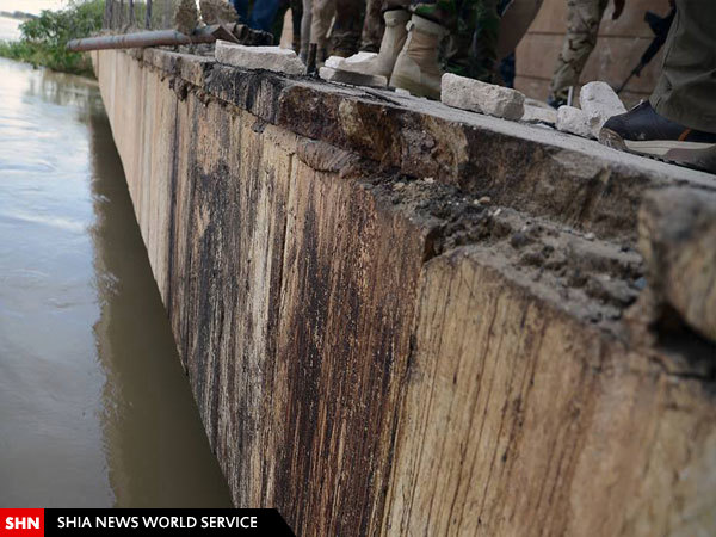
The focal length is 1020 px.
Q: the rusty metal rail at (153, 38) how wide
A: About 0.06 m.
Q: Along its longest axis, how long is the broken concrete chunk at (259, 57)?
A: About 0.25 m.
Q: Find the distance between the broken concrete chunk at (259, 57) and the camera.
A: About 2.83 m.
